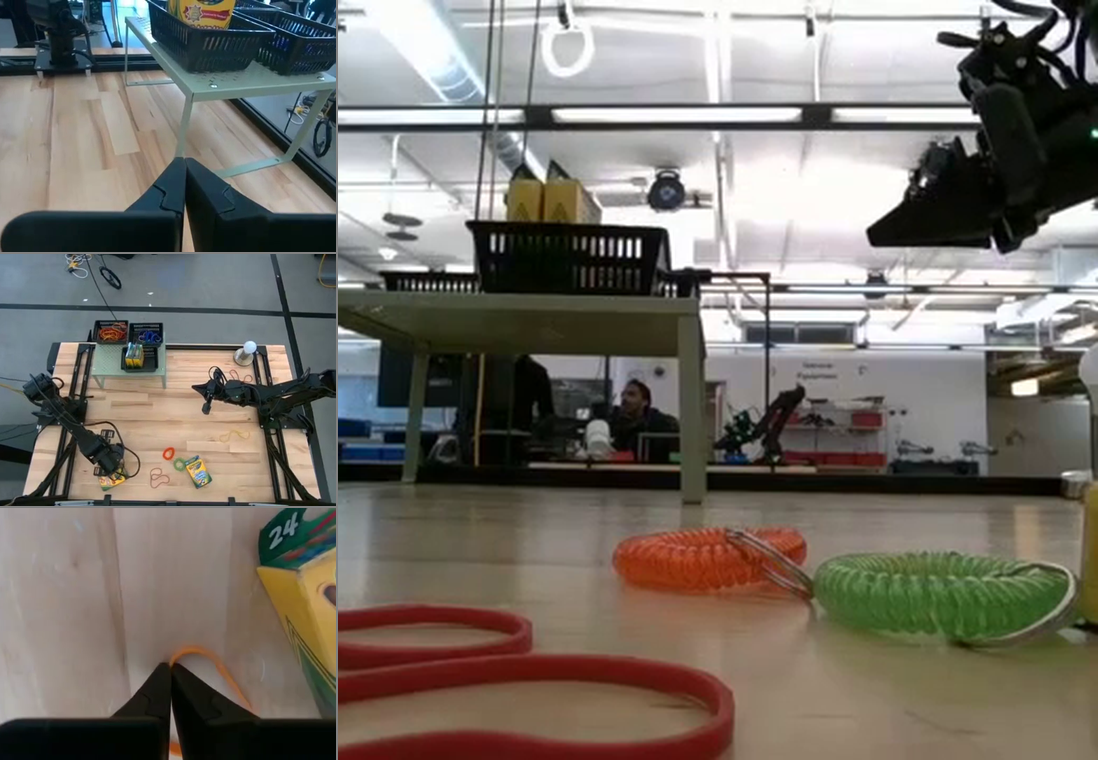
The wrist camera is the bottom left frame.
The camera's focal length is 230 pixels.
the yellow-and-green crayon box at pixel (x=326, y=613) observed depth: 0.08 m.
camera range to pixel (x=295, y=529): 0.09 m.
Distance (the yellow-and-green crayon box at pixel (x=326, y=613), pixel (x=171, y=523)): 0.06 m.
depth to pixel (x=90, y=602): 0.10 m.
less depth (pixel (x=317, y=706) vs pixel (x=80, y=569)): Pixel (x=80, y=569).
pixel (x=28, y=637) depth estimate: 0.10 m.
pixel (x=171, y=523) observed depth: 0.09 m.
